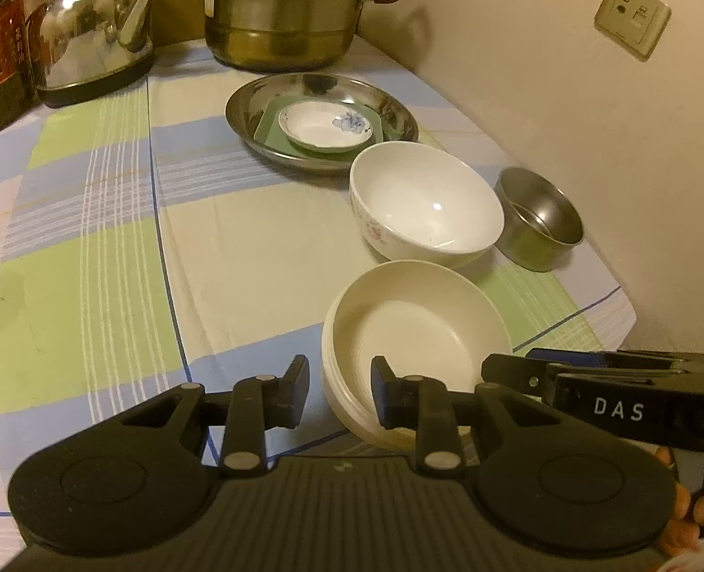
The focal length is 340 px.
Prompt: For the log: distance between the surface at (551, 423) and the surface at (620, 374), in cm?
Response: 6.1

Prompt: closer to camera: the surface at (551, 423) or the surface at (620, 374)?
Response: surface at (551, 423)

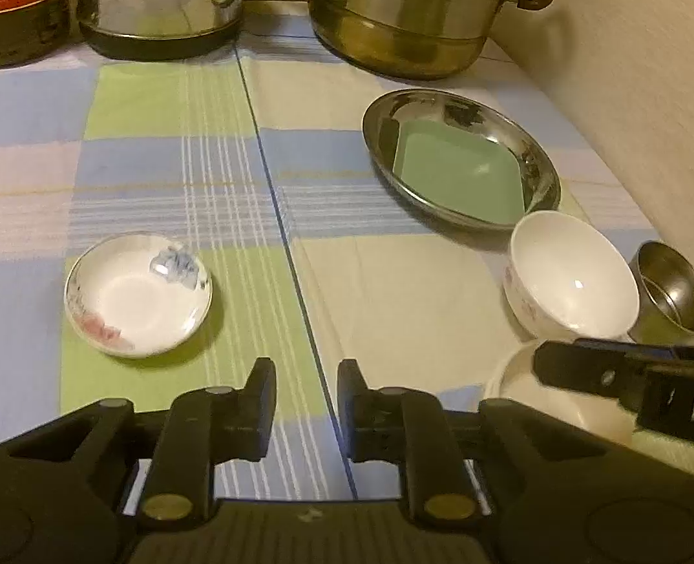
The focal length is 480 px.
Prompt: For the log: distance between the surface at (21, 164) and the surface at (90, 61), in cm?
Response: 19.7

Prompt: closer to camera: the surface at (90, 61) or the surface at (101, 330)?
Response: surface at (101, 330)

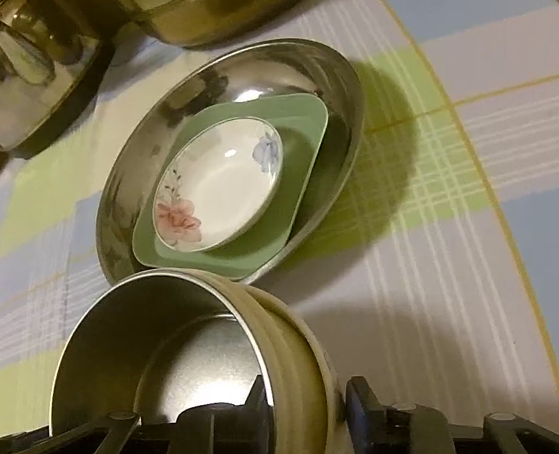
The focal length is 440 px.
Prompt: For the log: distance between the surface at (212, 353) and the surface at (70, 328), in cm?
Response: 24.1

Prompt: closer to camera: the surface at (432, 350) or the surface at (406, 109)?
Response: surface at (432, 350)

